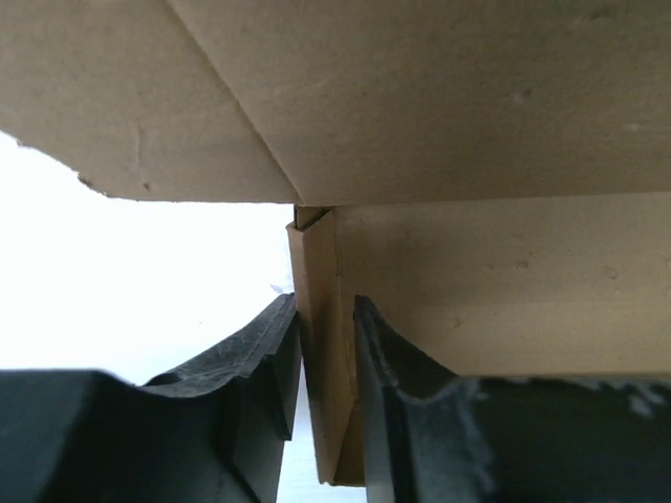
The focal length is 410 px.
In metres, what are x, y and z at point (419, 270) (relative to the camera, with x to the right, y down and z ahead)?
(0.033, 0.006, 0.171)

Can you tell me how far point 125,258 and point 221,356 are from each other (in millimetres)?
117

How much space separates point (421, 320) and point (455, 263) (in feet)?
0.094

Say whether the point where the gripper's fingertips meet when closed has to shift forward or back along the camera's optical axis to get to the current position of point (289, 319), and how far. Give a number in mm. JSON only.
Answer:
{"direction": "back", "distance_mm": 31}

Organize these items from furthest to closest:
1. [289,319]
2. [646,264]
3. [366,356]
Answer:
[646,264] → [289,319] → [366,356]

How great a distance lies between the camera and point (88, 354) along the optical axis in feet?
0.632

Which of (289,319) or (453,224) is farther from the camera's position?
(453,224)

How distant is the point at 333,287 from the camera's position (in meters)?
0.162

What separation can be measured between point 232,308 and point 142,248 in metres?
0.047

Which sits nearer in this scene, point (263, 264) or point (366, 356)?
point (366, 356)

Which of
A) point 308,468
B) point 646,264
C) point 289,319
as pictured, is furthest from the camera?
point 308,468

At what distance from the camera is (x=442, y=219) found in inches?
6.46

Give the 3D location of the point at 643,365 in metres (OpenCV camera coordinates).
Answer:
(0.131, 0.047, 0.176)

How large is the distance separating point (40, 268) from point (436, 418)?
8.01 inches

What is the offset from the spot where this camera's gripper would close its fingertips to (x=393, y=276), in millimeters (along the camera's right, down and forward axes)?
(27, -8, 23)

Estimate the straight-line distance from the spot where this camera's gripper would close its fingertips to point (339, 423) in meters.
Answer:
0.053

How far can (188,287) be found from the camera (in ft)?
0.595

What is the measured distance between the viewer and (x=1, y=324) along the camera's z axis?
0.626 ft

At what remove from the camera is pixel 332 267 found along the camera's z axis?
0.161 m

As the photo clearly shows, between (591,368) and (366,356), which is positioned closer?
(366,356)

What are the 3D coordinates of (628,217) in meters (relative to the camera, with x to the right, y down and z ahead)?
(0.113, -0.015, 0.159)

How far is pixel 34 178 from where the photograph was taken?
17.2 centimetres

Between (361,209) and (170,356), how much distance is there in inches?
4.43

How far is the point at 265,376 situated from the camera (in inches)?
3.43

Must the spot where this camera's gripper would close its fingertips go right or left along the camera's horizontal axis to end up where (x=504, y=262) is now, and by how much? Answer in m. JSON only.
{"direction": "right", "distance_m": 0.072}

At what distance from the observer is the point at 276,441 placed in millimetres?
101

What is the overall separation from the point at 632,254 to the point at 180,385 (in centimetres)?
17.4
